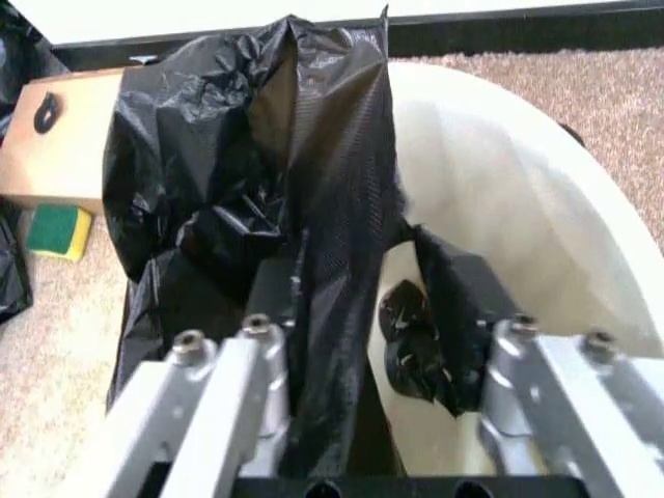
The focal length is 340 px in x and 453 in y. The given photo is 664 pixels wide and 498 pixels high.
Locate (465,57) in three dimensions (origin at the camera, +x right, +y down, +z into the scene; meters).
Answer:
(0.196, -0.208, 0.485)

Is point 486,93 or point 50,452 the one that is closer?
point 486,93

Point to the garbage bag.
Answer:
(322, 197)

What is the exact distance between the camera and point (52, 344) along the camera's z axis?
55.1 centimetres

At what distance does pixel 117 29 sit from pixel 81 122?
0.147 m

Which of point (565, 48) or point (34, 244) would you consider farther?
point (34, 244)

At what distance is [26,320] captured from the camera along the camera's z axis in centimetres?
58.1

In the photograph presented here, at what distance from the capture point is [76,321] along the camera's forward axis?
55.1 cm

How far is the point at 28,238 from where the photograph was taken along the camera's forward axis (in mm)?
601

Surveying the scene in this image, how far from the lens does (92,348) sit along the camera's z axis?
529mm

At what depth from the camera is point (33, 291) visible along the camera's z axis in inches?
23.36

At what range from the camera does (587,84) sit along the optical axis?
429 millimetres

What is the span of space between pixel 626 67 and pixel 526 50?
11.5cm

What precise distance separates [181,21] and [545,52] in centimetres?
56.4

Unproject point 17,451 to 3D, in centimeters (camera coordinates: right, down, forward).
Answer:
(-48.2, 23.4, 51.4)

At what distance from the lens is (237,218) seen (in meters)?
0.142

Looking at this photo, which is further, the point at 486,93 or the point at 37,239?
the point at 37,239

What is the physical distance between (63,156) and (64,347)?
248 mm
